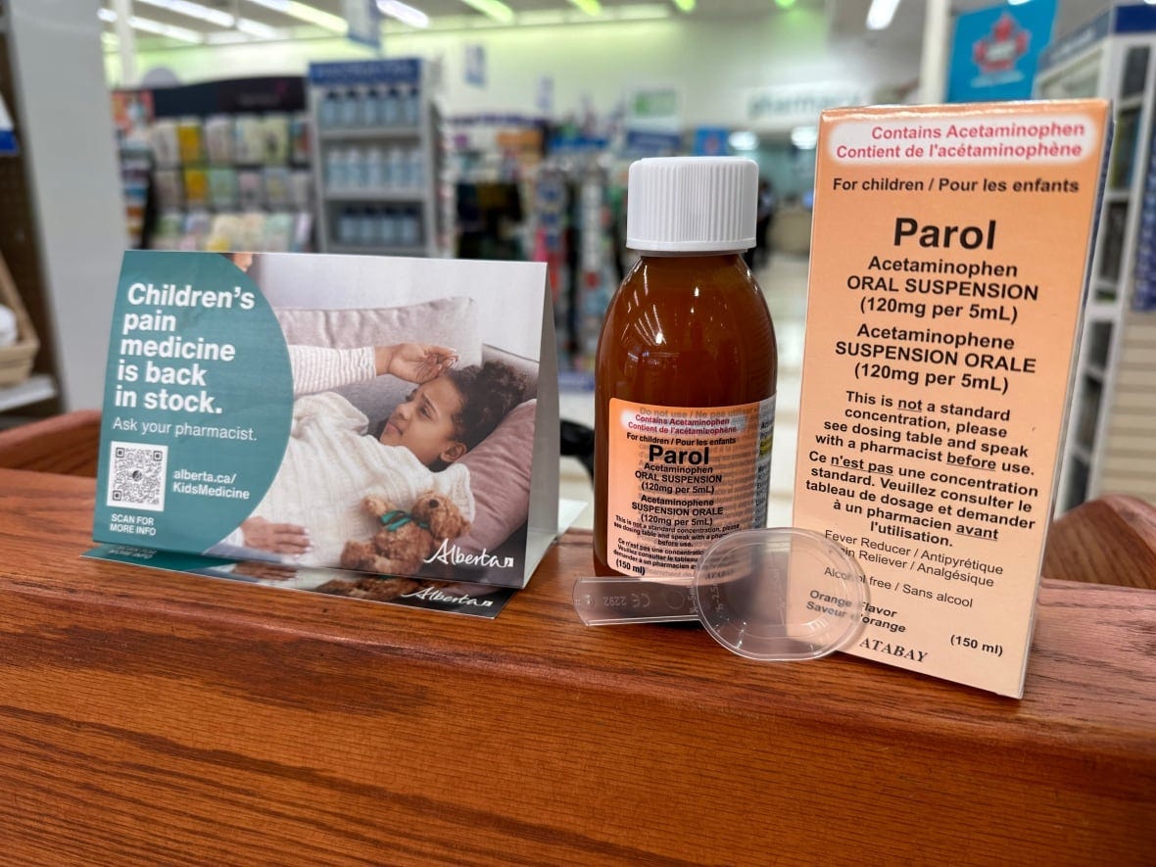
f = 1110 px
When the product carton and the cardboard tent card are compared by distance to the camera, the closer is the product carton.
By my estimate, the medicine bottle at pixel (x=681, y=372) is 0.316 meters from the camera.
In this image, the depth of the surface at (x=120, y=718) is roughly 0.356 meters.
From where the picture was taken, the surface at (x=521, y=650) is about 0.325 meters away.
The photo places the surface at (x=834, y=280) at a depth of 0.302 meters.
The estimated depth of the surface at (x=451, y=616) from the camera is 0.345 meters.
